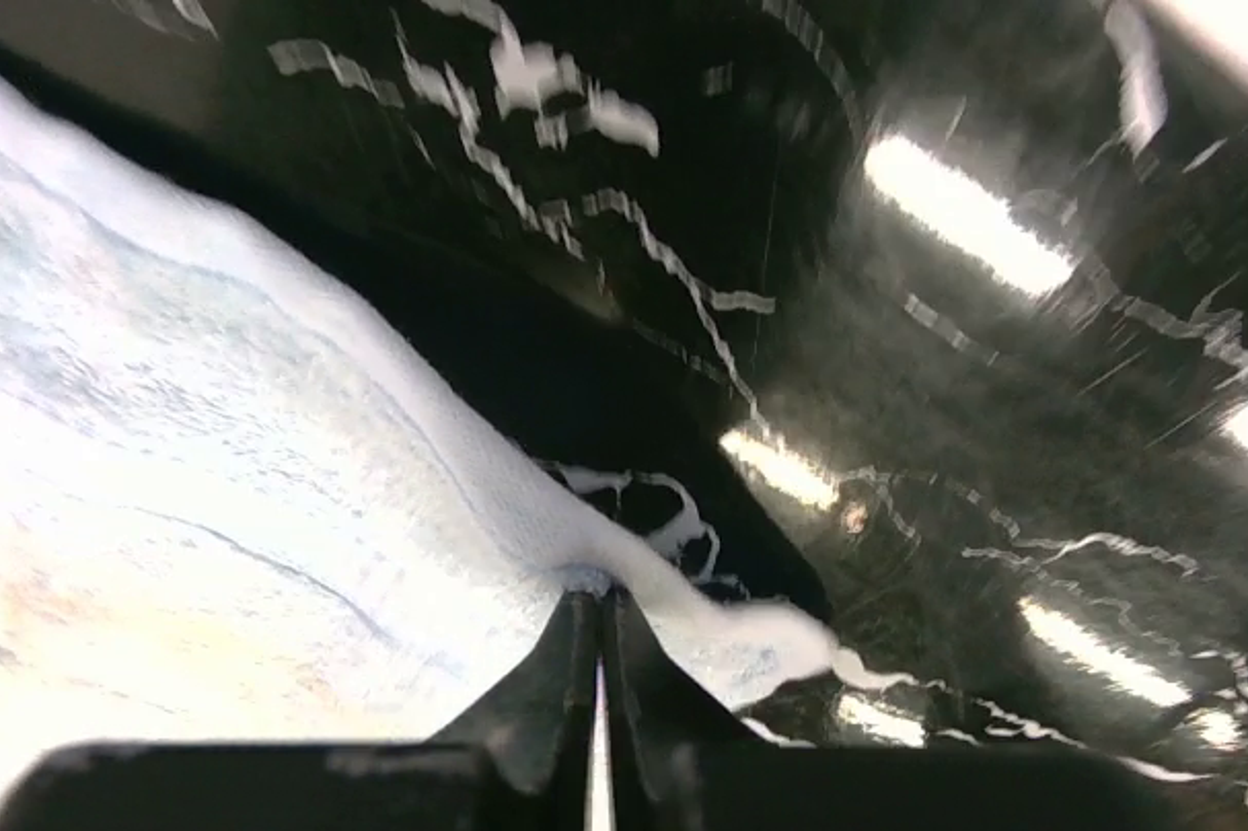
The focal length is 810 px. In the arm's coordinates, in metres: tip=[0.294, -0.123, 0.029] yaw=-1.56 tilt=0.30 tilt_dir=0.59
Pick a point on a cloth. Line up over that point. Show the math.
Cloth: at (233, 523)
Where the gripper would land: (614, 547)
Error right in the image ≈ -0.086 m
Error up in the image ≈ -0.004 m
Image right, in the arm's axes = (cos(yaw), sin(yaw)) = (cos(-1.56), sin(-1.56)) = (0.011, -1.000)
Image up, in the arm's axes = (-sin(yaw), cos(yaw)) = (1.000, 0.011)
Move = error right · image right + error up · image up = -0.086 · (0.011, -1.000) + (-0.004) · (1.000, 0.011) = (-0.005, 0.086) m
New position = tip + move = (0.294, -0.123) + (-0.005, 0.086) = (0.289, -0.037) m
Length of the move = √((-0.005)² + 0.086²) = 0.086 m
Lined up before the move (within 0.02 m)? 0.086 ≥ 0.02, so no
